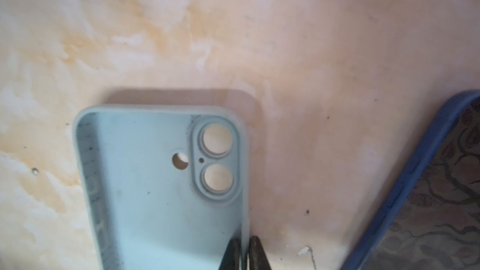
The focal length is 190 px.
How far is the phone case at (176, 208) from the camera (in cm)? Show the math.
Physical span ≈ 7.8 cm
Opposite edges: (88, 210), (247, 208)
Span in the image = √((247 − 88)² + (210 − 208)²) = 159 px
Distance from the camera = focal length × physical span / span in the image = 190 × 7.8 / 159 = 9.3 cm
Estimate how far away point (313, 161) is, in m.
0.085
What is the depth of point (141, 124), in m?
0.084
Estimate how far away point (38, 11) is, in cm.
7.8
